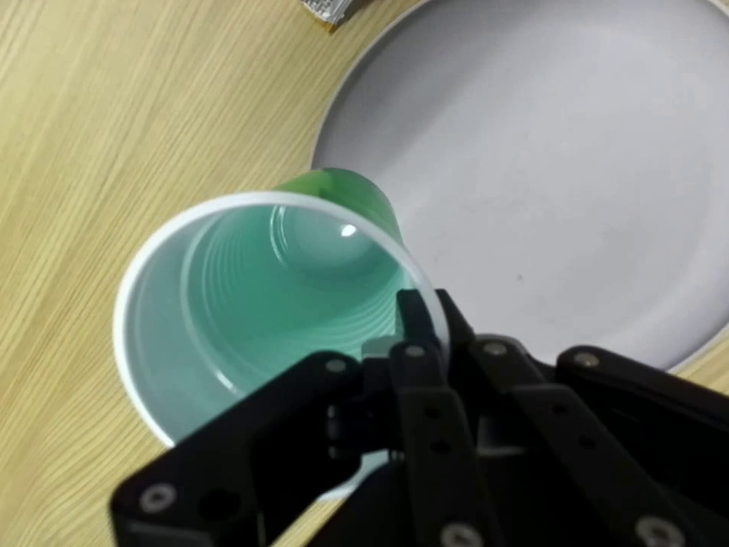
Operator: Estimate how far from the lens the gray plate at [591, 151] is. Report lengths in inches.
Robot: 12.6 inches
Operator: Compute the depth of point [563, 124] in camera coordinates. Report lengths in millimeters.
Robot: 317 millimeters
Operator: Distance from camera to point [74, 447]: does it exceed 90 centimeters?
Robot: no
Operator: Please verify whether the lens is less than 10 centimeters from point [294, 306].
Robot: no
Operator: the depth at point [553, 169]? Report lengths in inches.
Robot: 12.8 inches
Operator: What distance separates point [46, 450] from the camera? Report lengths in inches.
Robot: 18.3 inches
